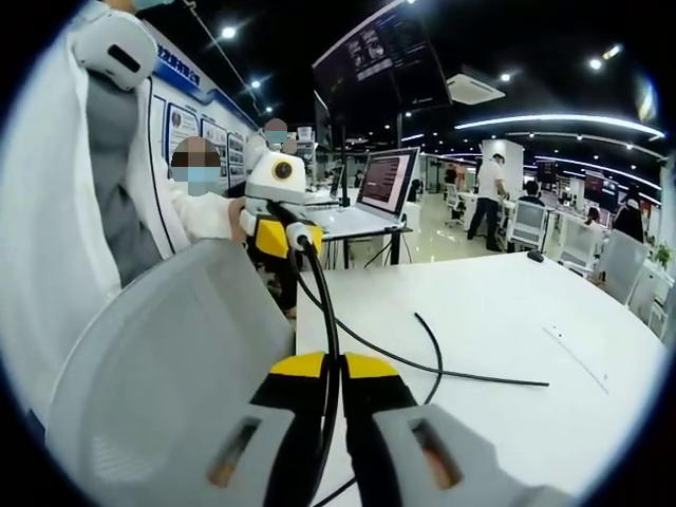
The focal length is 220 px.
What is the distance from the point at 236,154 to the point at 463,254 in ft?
12.126

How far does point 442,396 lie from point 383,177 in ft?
2.281

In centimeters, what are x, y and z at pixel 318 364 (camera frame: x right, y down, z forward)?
(-0.9, 5.2, 9.4)

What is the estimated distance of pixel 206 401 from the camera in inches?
6.94

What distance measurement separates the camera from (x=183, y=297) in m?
0.219

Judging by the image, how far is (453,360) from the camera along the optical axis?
1.093ft

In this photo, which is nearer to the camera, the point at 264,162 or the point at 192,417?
the point at 192,417

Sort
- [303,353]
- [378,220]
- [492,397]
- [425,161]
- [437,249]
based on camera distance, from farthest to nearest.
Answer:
[425,161]
[437,249]
[378,220]
[303,353]
[492,397]

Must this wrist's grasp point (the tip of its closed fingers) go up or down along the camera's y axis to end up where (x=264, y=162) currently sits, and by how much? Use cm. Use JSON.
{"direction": "up", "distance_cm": 17.8}

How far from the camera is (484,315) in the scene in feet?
1.458

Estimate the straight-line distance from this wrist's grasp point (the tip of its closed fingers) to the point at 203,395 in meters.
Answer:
0.191

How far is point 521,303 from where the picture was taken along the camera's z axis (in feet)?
1.519

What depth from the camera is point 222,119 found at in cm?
232.3

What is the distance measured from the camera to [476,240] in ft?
10.961

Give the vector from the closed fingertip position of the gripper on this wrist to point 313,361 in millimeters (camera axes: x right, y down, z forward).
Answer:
(-16, -10, -29)

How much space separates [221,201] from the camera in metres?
0.317

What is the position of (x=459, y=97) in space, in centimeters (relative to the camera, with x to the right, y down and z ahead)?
(188.7, -243.2, 243.3)

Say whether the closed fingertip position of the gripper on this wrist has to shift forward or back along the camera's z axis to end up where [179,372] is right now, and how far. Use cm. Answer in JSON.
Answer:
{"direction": "forward", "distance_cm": 4.0}

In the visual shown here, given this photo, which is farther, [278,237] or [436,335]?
[436,335]

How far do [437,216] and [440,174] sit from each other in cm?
117.2

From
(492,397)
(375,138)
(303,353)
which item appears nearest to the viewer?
(492,397)

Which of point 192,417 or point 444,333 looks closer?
point 192,417

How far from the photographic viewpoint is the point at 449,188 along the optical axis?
4.095 metres

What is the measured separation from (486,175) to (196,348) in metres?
3.750

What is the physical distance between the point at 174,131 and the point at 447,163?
5517 mm

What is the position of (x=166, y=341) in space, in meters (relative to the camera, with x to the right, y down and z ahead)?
(-0.182, 0.093, 0.169)

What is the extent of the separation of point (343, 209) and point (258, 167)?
66.6 cm
